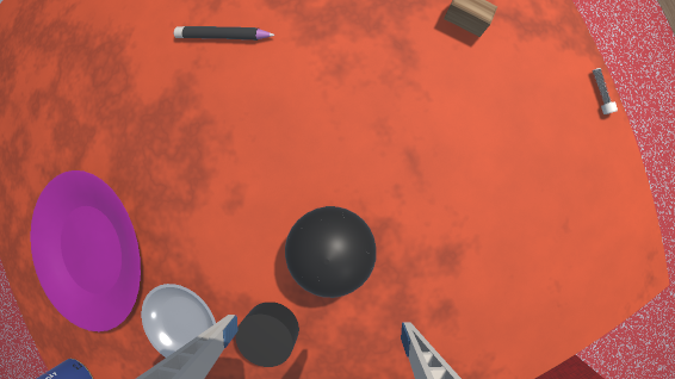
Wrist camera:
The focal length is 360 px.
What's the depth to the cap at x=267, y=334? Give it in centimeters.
About 26.7 centimeters from the camera.
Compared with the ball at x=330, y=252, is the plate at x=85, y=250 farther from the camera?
yes
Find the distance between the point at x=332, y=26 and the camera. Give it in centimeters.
It's roughly 29.1 centimeters from the lens.
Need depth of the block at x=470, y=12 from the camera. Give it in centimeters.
About 25.3 centimeters from the camera.
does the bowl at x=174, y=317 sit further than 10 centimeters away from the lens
yes
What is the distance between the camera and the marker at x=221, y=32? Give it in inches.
11.3 inches.
